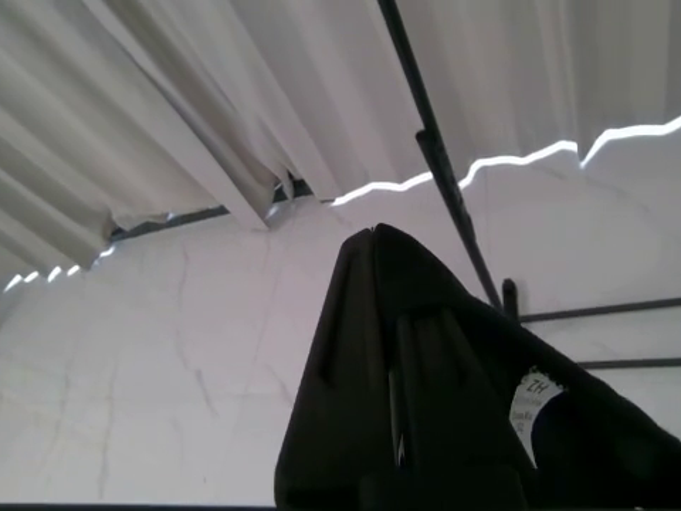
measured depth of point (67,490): 1.57 m
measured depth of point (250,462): 1.35 m
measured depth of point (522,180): 1.55 m
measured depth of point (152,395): 1.67 m
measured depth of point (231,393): 1.52 m
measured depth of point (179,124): 1.61 m
